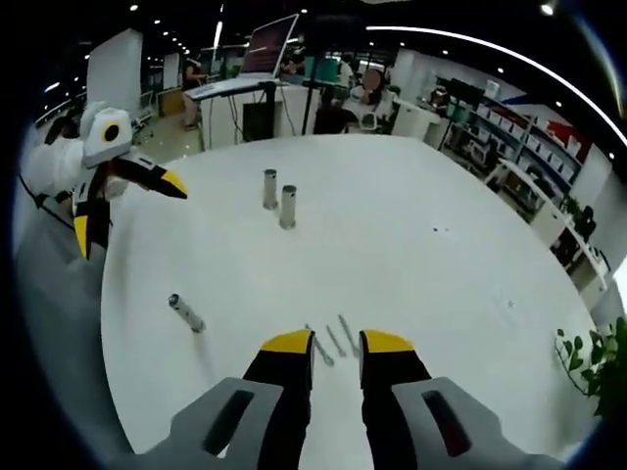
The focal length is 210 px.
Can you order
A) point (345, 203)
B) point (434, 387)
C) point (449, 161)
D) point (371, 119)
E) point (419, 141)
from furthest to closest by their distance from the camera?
1. point (371, 119)
2. point (419, 141)
3. point (449, 161)
4. point (345, 203)
5. point (434, 387)

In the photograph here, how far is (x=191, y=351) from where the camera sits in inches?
6.39

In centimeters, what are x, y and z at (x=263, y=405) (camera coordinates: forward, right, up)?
(4.8, -1.9, -5.1)

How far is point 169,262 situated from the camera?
0.745 ft

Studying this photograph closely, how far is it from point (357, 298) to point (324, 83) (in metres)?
1.825

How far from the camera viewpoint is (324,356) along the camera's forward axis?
0.190m

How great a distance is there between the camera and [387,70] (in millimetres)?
3803

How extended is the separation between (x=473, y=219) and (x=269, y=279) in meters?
0.500

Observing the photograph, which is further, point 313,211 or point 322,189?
point 322,189

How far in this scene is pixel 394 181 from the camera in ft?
1.568

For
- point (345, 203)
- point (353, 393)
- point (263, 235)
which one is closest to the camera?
point (353, 393)

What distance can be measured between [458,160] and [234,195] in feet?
14.375

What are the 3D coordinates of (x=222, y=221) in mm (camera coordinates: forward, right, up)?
(296, -160, 29)

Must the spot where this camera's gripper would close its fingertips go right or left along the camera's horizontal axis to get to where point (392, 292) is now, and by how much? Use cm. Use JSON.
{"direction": "right", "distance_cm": 8.3}

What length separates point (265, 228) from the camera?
300mm

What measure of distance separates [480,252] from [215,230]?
49.7 centimetres

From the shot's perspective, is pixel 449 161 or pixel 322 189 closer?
pixel 322 189

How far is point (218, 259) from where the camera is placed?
24.9cm

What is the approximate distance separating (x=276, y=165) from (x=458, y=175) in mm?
648

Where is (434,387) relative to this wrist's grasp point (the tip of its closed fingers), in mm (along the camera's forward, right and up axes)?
(-74, 33, 11)

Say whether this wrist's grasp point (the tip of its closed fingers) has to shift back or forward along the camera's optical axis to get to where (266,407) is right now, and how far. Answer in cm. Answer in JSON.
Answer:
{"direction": "back", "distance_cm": 7.9}

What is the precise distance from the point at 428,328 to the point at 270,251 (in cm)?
23.1

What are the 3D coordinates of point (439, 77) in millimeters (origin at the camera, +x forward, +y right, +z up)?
(3409, 2820, 4049)

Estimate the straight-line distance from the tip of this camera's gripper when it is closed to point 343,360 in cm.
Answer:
9.0

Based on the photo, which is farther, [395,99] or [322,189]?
[395,99]

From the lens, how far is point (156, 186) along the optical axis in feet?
0.647

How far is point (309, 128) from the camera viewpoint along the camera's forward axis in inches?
76.85
